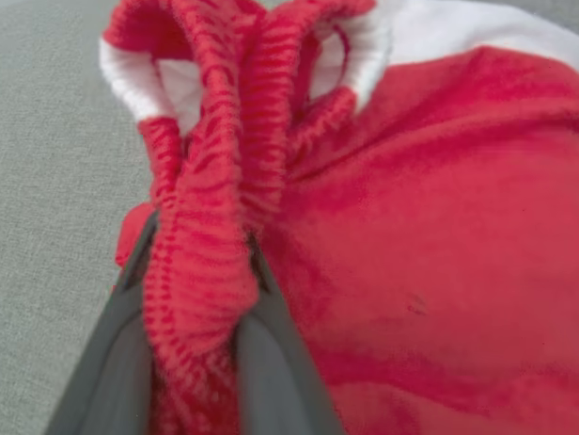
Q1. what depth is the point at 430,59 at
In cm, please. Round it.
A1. Looks like 15 cm.

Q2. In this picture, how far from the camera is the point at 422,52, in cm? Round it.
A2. It's roughly 15 cm from the lens.

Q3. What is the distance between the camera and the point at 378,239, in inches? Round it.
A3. I'd estimate 6 in.

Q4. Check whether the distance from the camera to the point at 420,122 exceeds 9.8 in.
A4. no

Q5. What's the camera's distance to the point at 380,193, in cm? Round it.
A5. 15 cm, roughly.

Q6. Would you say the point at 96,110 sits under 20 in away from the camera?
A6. yes

